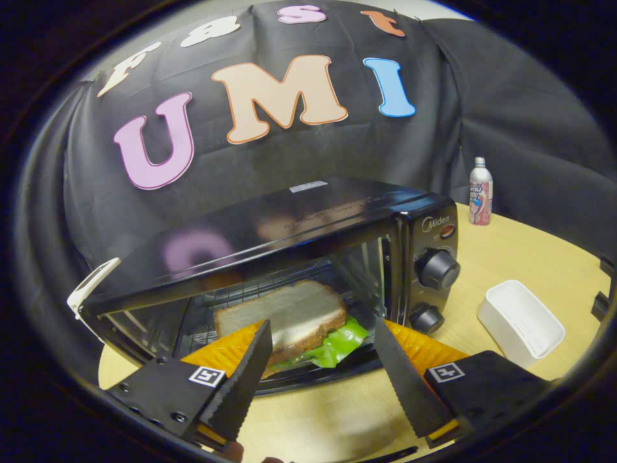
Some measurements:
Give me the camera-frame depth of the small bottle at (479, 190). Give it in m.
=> I'd say 0.371 m.
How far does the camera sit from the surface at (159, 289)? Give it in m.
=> 0.095 m or so.
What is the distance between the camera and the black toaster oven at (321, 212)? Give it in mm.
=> About 152 mm.
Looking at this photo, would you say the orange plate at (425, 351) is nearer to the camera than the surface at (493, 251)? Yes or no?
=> yes
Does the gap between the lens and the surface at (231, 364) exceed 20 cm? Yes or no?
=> no
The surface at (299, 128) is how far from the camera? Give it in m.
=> Maybe 0.548 m.
